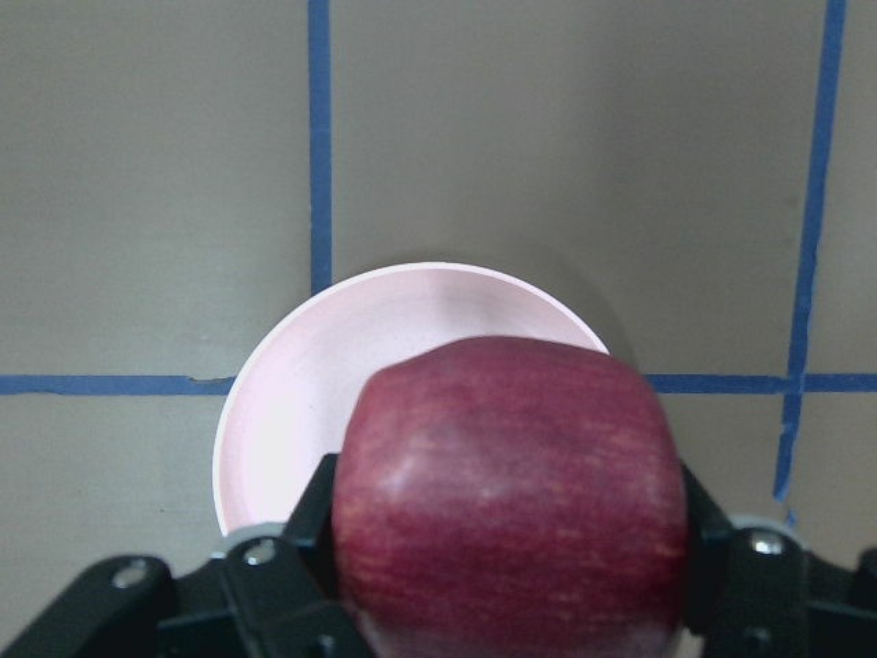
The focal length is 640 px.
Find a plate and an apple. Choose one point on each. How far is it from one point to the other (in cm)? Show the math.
Plate: at (291, 400), depth ≈ 30.4 cm
Apple: at (510, 524), depth ≈ 11.1 cm
Gap across the image ≈ 8.6 cm
Depth gap = 30.4 - 11.1 = 19.3 cm
Total distance = √(gap across the image² + depth gap²) = √(8.6² + 19.3²) = 21.1 cm
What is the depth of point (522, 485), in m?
0.112
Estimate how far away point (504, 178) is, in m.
0.305
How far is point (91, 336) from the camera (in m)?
0.305
